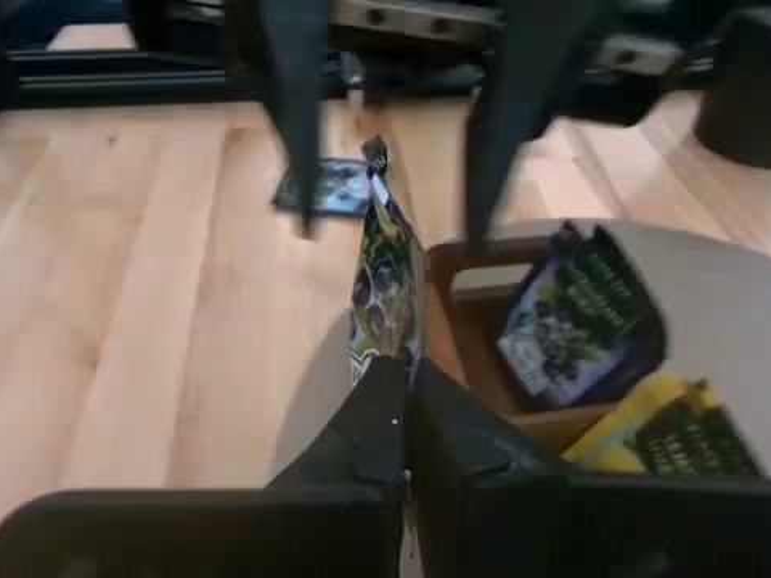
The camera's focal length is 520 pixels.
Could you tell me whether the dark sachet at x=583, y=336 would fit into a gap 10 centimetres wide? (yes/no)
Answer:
yes
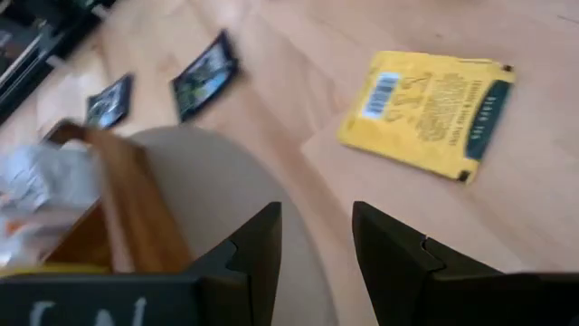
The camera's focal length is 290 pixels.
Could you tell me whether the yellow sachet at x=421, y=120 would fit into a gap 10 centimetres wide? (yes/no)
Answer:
yes
